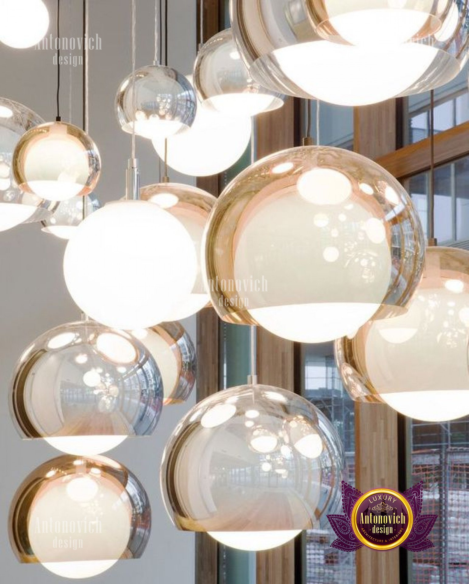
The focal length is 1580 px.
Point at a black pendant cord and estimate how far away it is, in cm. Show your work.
Pixel: (432, 175)
Endpoints: (432, 90), (432, 245)
Span in the image = 245 − 90 = 155 px
Physical span ≈ 34.5 cm
Distance from the camera = focal length × physical span / span in the image = 1580 × 34.5 / 155 = 351.7 cm
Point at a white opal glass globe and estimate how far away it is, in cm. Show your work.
Pixel: (130, 265)
Endpoints: (68, 288), (191, 241)
Span in the image = √((191 − 68)² + (288 − 241)²) = 132 px
Physical span ≈ 26.8 cm
Distance from the camera = focal length × physical span / span in the image = 1580 × 26.8 / 132 = 320.8 cm
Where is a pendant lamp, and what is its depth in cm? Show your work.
Pixel: (312, 244)
Endpoints: (206, 262), (421, 226)
Span in the image = √((421 − 206)² + (262 − 226)²) = 218 px
Physical span ≈ 37.9 cm
Distance from the camera = focal length × physical span / span in the image = 1580 × 37.9 / 218 = 274.7 cm
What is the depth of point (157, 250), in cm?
322.4
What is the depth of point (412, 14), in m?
2.454
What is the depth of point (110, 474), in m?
3.777
